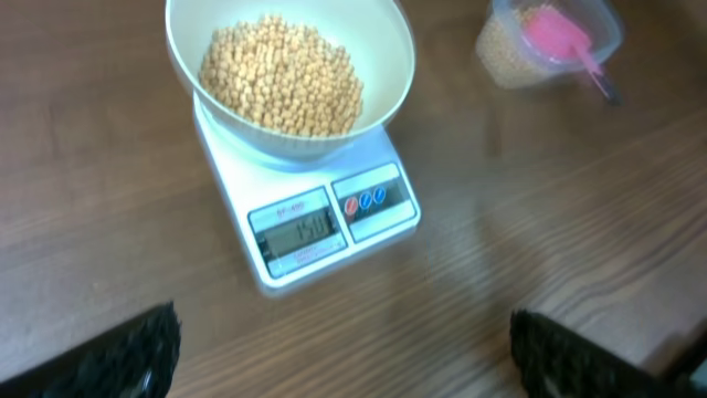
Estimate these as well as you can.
[request] how far sideways is the pink scoop from the tool tip
(A) right by 8.6 inches
(B) left by 8.6 inches
[reply] A
[request] Estimate the distance from the fingertips to the white bowl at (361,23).
(A) 20.2 inches
(B) 10.6 inches
[reply] B
[request] Along the gripper's forward direction, how far do the fingertips have left to the pink scoop?
(A) 34.6 inches
(B) 22.0 inches
(C) 8.8 inches
(D) 13.9 inches
[reply] D
[request] How far does the white scale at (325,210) sit to either side of the jaws?
(A) right by 0.9 inches
(B) left by 0.9 inches
[reply] B
[request] fingertips to the white scale, forward component along the gripper's pointing direction only?
(A) 12.5 inches
(B) 7.4 inches
[reply] B
[request] From the gripper's perspective, how far above or below its aim is the pink scoop?
(A) up by 2.4 inches
(B) down by 2.4 inches
[reply] A
